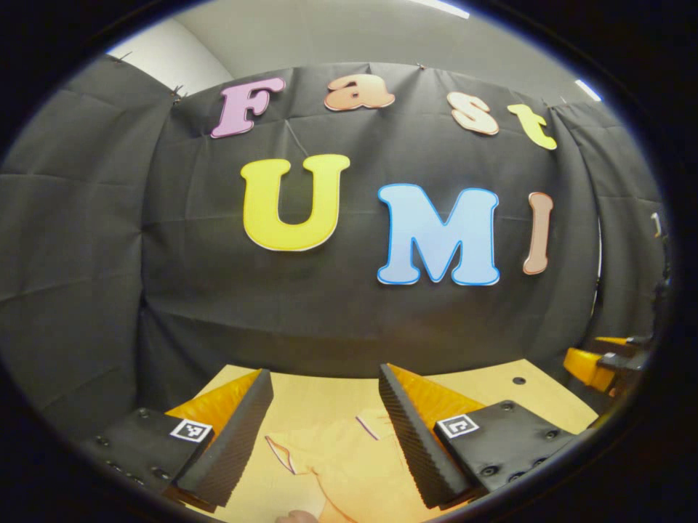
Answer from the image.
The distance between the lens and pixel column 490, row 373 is 657 millimetres.
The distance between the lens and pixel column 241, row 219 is 754 millimetres.
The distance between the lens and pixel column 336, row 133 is 794 millimetres.
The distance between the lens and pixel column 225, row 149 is 808 millimetres.
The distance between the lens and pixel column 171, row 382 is 704 millimetres.
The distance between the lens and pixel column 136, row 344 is 617 millimetres.
